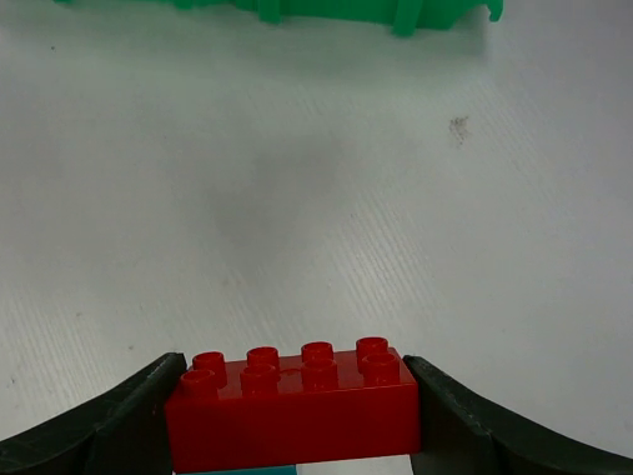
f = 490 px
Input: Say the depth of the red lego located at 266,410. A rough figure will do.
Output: 12 centimetres
